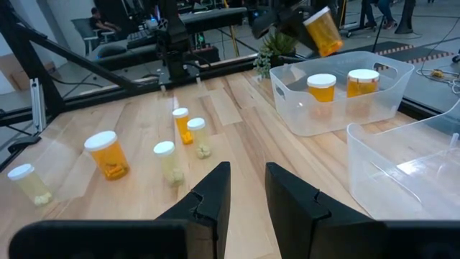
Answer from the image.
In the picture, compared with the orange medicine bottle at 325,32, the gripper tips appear lower.
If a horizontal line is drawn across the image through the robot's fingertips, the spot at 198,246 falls below it.
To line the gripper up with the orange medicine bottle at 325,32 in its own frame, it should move 143 mm right and 72 mm up.
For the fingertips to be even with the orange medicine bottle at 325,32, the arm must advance 305 mm.
